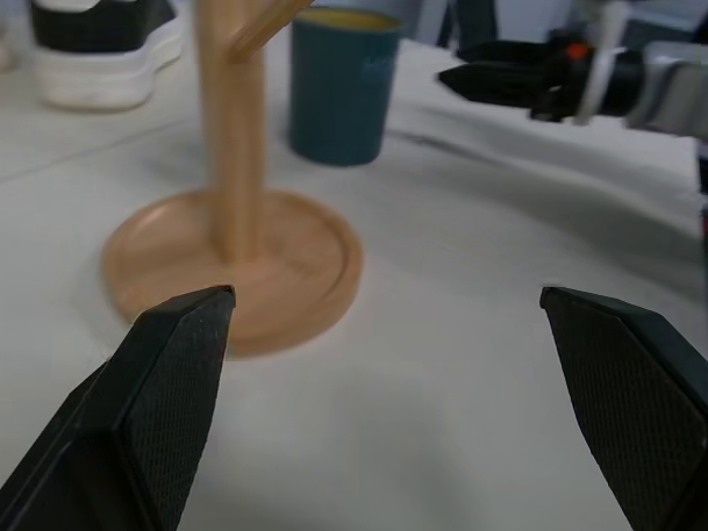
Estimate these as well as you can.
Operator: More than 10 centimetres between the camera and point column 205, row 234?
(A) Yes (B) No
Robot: (A) Yes
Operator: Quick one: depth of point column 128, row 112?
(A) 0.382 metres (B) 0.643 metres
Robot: (A) 0.382 metres
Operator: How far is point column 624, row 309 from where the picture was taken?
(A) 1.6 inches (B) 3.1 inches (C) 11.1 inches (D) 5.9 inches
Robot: (B) 3.1 inches
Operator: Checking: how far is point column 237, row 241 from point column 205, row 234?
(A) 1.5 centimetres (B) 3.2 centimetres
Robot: (B) 3.2 centimetres
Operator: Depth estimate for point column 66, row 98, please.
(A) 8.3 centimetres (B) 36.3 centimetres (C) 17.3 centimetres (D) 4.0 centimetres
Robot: (B) 36.3 centimetres
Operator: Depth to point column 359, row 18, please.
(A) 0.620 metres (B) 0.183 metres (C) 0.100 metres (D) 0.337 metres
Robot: (D) 0.337 metres
